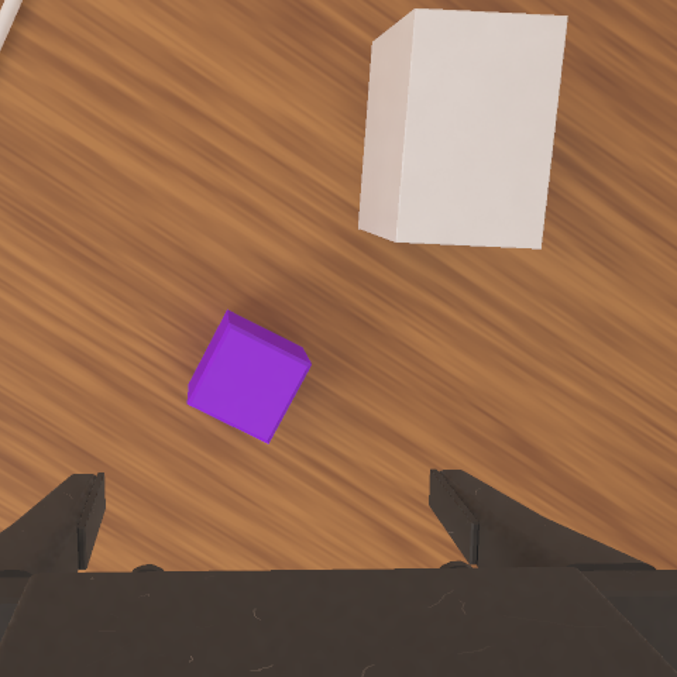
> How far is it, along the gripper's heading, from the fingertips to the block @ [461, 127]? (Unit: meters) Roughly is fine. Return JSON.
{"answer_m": 0.07}
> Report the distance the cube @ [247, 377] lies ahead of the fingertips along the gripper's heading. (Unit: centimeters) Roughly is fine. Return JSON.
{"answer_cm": 9}
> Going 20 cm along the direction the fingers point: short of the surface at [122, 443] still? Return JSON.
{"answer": false}
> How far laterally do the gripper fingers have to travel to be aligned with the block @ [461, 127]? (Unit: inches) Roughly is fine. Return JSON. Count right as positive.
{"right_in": 2}
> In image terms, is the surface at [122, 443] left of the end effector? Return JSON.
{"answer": true}
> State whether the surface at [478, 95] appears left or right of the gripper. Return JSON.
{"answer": "right"}
